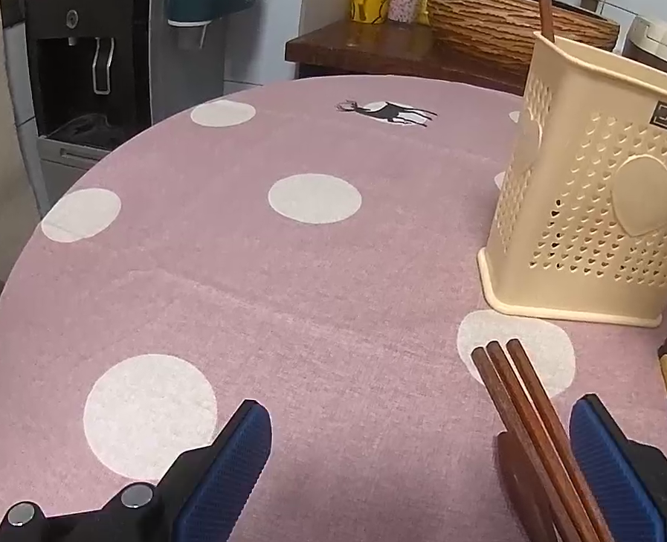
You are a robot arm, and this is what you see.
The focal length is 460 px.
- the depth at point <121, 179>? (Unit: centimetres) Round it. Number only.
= 35
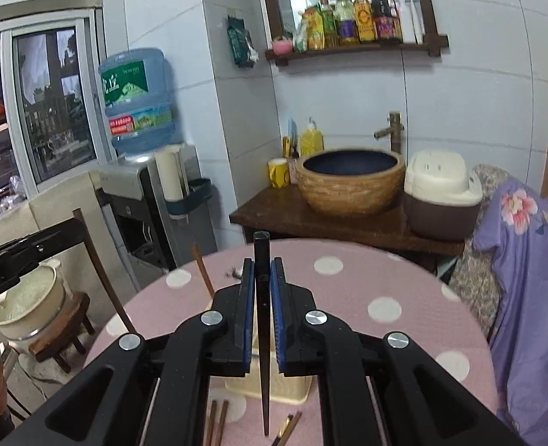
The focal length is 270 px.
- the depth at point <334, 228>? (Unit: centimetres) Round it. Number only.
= 78
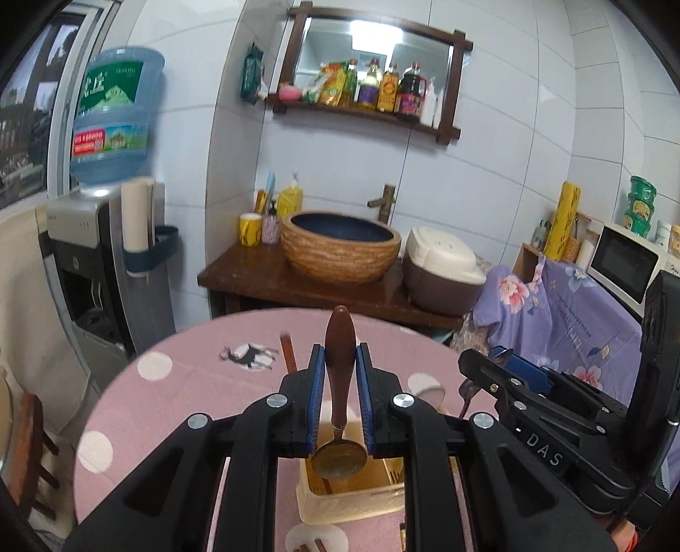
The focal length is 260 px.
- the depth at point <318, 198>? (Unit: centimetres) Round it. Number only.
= 102
